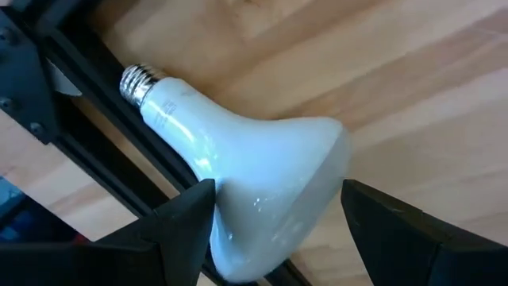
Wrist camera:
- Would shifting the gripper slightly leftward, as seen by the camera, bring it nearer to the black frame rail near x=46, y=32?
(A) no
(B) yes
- B
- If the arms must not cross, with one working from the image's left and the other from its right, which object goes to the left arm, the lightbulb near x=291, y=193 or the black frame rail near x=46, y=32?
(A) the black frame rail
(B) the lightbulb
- A
